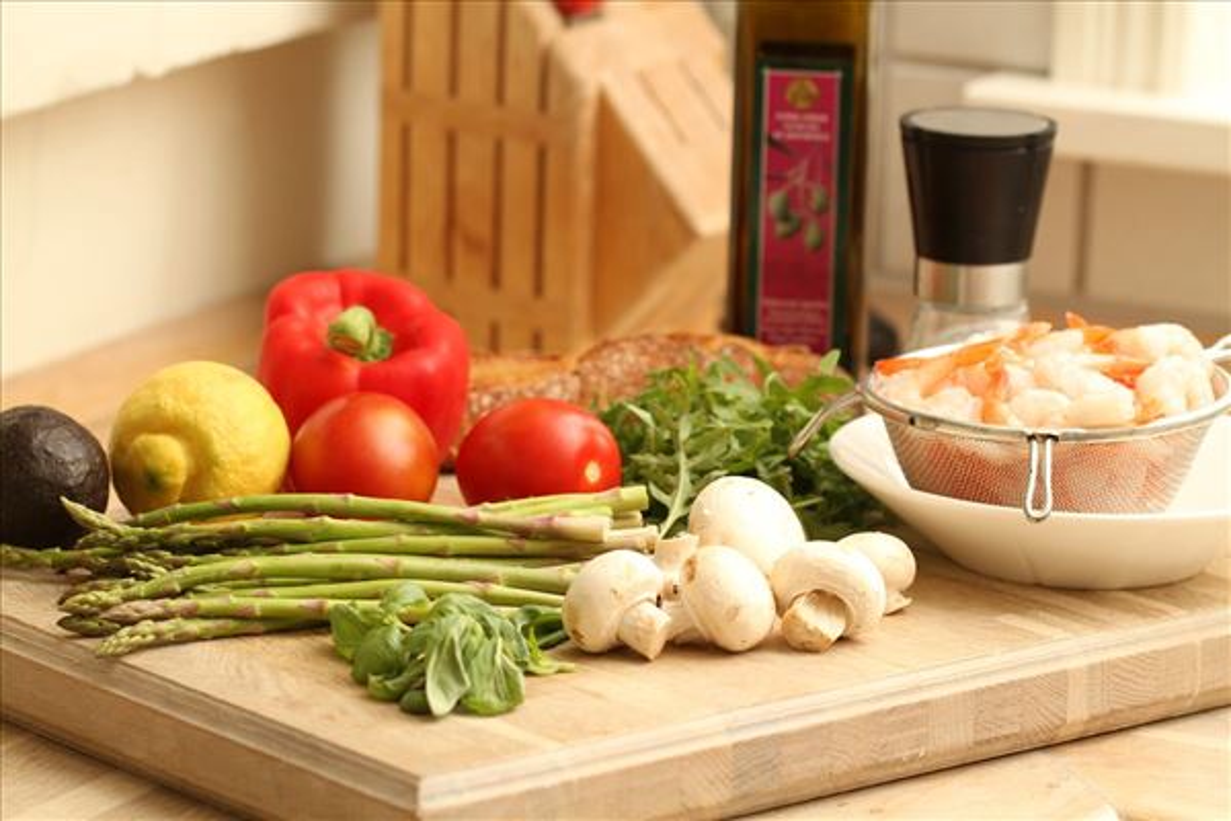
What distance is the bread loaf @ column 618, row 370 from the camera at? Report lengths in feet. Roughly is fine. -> 6 feet.
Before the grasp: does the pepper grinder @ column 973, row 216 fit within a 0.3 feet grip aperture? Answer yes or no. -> Yes.
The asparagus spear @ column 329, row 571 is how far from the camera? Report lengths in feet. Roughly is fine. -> 5 feet.
